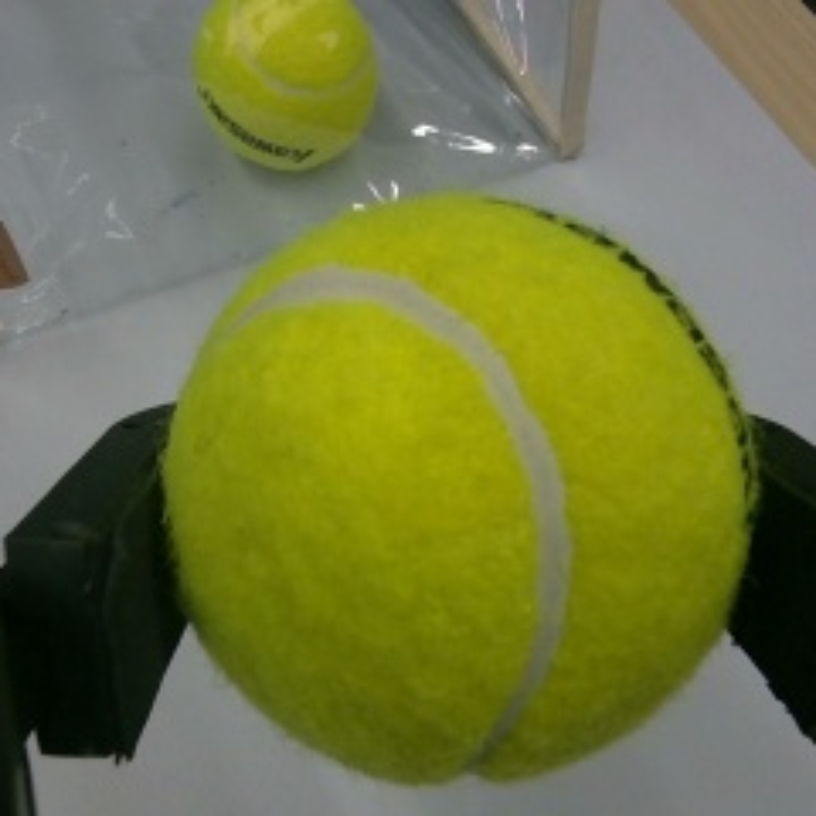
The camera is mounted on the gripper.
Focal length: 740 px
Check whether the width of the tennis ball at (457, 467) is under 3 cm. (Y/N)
N

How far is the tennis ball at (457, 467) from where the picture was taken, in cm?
The tennis ball at (457, 467) sits about 6.2 cm away.

